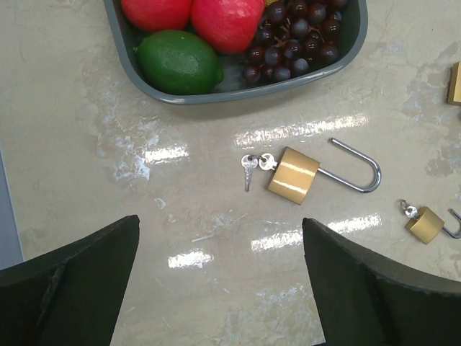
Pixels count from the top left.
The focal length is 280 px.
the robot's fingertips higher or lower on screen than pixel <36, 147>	lower
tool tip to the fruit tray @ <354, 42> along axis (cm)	20.6
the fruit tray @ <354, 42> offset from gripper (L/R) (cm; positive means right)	13.1
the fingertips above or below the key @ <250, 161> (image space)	below
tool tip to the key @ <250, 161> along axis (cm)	15.4
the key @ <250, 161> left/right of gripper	right
